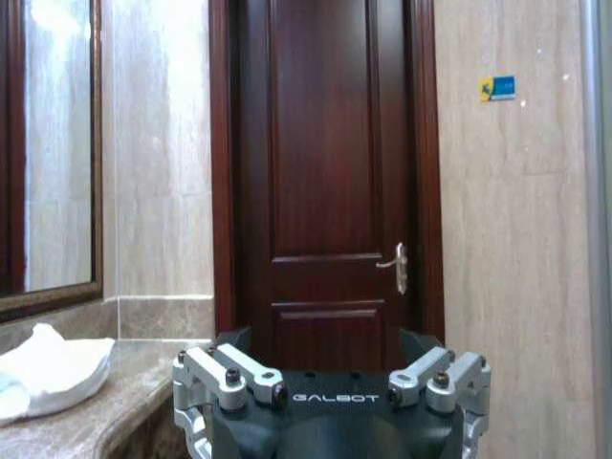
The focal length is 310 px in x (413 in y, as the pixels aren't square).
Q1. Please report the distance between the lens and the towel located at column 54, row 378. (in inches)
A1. Maybe 26.1 in.

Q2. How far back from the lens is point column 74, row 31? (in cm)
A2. It's 119.1 cm away.

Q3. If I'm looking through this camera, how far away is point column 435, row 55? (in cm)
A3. I'd say 111.4 cm.

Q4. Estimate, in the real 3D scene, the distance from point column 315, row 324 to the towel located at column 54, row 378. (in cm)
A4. Approximately 79.4 cm.

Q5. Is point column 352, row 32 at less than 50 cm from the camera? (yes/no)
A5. No.

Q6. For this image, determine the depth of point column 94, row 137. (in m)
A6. 1.052 m.

